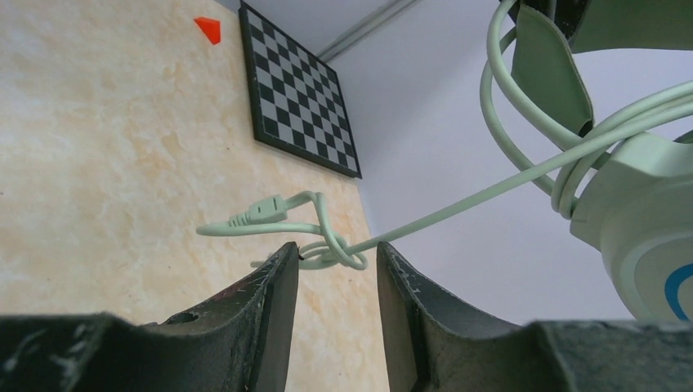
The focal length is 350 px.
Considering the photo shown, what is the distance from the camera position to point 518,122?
27.05 inches

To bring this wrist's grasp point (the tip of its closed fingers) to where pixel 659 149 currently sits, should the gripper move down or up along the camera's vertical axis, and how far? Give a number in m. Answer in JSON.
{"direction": "up", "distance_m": 0.035}

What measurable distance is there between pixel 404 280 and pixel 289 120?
23.95 inches

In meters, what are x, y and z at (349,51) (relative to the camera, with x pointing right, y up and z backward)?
(0.007, 0.388, -0.926)

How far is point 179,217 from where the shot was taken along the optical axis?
0.430 meters

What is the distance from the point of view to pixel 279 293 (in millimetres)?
99

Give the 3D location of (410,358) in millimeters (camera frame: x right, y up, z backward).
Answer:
(14, -34, -75)

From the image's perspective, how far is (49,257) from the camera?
0.311 m

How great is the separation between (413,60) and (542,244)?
492 mm

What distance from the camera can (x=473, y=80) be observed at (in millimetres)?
748

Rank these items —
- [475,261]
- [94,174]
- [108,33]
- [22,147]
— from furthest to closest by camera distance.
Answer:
[475,261] > [108,33] > [94,174] > [22,147]

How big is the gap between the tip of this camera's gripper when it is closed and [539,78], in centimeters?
12.4

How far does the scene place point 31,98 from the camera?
0.345 meters

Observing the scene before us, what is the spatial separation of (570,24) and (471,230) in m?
0.561

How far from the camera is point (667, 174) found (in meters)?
0.097

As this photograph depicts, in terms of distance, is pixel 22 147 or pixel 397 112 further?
pixel 397 112

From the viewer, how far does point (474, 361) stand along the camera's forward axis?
48 millimetres

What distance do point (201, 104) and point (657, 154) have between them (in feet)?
1.775

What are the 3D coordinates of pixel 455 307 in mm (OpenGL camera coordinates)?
(25, -25, -81)

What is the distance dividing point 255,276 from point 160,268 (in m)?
0.345

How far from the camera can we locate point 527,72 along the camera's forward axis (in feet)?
0.578

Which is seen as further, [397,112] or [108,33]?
[397,112]

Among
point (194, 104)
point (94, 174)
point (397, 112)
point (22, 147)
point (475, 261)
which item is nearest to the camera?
point (22, 147)

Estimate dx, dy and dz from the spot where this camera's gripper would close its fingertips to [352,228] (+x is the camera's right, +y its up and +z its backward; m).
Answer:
(0.017, -0.043, -0.608)

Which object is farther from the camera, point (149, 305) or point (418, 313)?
point (149, 305)

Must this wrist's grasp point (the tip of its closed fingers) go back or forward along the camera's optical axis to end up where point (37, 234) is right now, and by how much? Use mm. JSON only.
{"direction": "forward", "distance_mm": 161}

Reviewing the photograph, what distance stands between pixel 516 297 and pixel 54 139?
2.419ft
